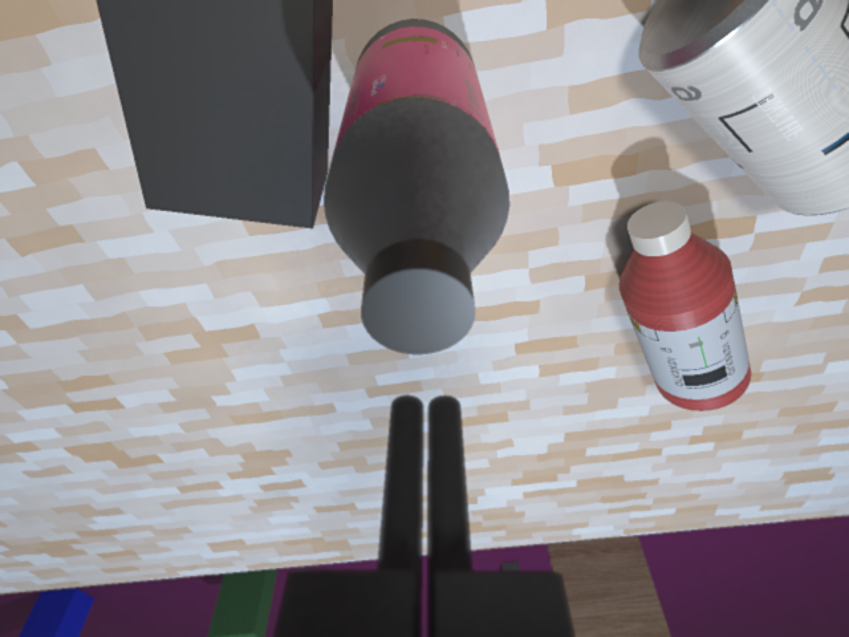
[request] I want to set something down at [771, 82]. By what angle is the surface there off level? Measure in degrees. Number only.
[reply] 12
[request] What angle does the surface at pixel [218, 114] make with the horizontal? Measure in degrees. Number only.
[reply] 0
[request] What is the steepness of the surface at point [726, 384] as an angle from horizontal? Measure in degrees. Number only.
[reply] 15
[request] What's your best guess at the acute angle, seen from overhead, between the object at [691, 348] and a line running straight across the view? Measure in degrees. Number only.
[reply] 61
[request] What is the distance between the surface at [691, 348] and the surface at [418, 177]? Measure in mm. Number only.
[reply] 234
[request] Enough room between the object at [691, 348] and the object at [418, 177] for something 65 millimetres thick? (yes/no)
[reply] Yes
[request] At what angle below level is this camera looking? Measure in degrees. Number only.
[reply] 47
